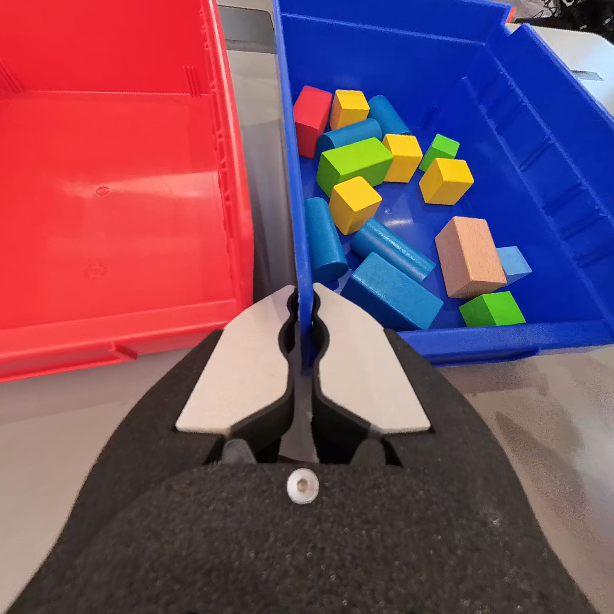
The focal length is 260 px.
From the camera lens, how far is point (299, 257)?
108 millimetres

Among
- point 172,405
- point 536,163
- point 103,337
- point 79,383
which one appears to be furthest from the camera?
point 536,163

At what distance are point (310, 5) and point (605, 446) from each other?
0.40 metres

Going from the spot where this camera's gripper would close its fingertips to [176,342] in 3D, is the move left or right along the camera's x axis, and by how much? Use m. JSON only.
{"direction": "left", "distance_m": 0.066}

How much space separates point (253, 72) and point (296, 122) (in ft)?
0.50

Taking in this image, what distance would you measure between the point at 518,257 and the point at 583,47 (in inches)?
25.39

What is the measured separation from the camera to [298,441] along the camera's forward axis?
158mm

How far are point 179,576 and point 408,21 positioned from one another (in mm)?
361

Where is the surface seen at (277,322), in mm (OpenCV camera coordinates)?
(-11, 6, 99)

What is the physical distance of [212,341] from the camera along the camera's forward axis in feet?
0.29

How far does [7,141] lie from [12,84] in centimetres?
6.9

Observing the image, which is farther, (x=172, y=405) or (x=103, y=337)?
(x=103, y=337)

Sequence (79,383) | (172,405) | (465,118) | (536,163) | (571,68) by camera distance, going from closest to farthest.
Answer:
(172,405) → (79,383) → (536,163) → (465,118) → (571,68)

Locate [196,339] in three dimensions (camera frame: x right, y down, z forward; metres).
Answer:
(-0.059, 0.017, 0.138)

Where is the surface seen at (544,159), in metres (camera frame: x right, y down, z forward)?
(0.183, -0.113, 0.198)

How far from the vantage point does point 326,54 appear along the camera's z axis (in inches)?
9.30

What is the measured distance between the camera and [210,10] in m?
0.15

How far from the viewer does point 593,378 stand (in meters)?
0.20

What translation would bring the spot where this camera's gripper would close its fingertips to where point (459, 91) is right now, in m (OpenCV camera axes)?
(0.159, -0.214, 0.124)

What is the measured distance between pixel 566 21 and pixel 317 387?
3.56 meters

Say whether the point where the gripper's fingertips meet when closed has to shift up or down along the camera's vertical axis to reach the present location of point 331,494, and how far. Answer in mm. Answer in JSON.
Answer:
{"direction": "down", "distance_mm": 44}

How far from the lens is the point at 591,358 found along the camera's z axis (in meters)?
0.21

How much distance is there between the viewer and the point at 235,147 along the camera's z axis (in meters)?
0.11

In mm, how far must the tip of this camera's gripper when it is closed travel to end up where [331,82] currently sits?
243

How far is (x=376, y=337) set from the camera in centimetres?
9.1

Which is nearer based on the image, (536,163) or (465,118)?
(536,163)
